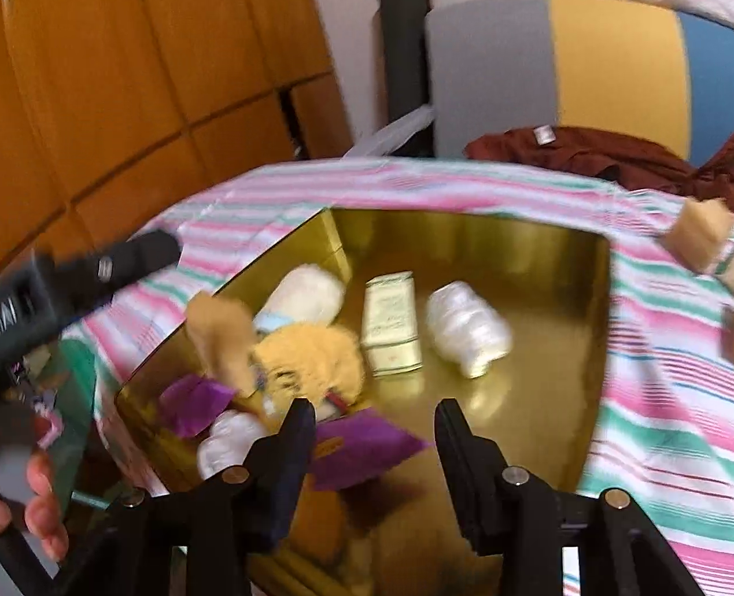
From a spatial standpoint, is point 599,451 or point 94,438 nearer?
point 599,451

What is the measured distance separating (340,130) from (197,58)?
0.716m

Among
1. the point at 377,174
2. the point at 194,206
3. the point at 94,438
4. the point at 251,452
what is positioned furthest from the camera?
the point at 194,206

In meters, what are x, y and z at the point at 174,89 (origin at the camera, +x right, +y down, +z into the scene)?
(-0.525, -0.575, 0.741)

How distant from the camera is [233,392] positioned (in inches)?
8.89

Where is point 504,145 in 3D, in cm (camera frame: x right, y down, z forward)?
(34.4, -39.0, 79.3)

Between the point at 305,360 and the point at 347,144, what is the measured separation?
1.440 meters

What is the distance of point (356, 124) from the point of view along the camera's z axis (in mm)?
1436

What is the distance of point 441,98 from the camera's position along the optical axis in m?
0.919

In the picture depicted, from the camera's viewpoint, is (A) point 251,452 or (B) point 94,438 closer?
(A) point 251,452

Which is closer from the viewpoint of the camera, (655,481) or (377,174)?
(655,481)

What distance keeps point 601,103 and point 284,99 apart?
100.6 cm

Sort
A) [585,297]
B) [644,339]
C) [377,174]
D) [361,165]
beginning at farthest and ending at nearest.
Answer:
1. [361,165]
2. [377,174]
3. [585,297]
4. [644,339]

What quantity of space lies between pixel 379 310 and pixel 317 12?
58.08 inches

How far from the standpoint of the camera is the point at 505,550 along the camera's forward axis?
0.059m

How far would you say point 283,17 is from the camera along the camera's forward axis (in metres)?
0.964

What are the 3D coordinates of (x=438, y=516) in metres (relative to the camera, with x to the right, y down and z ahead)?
(0.037, 0.112, 0.155)

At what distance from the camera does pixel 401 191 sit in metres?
0.460

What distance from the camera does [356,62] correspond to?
122.7cm

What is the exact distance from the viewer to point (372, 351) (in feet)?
0.717

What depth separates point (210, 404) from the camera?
0.217 m

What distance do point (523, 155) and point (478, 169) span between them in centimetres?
40.8

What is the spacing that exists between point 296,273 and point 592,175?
0.699 meters
